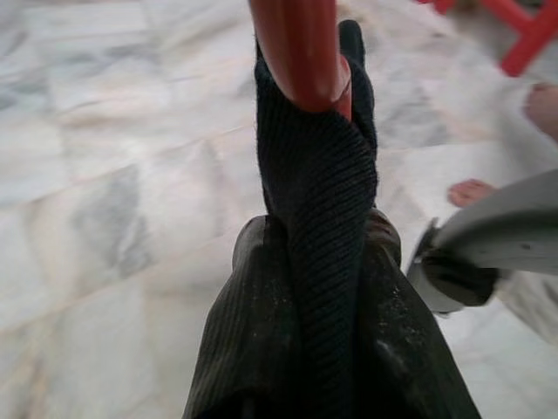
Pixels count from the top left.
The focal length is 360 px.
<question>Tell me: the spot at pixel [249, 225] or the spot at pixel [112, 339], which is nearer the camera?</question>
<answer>The spot at pixel [249, 225].</answer>
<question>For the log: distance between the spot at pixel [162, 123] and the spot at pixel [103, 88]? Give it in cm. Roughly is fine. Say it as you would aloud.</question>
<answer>Eighteen centimetres.</answer>
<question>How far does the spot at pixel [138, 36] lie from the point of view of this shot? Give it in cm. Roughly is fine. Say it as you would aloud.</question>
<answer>Ninety-one centimetres.</answer>
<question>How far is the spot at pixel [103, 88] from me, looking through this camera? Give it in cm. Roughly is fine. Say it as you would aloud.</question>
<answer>Eighty-five centimetres.</answer>
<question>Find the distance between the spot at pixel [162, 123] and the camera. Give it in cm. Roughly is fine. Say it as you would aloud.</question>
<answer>Eighty-four centimetres.</answer>
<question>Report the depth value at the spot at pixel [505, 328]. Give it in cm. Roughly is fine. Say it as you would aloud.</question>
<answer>Seventy-six centimetres.</answer>
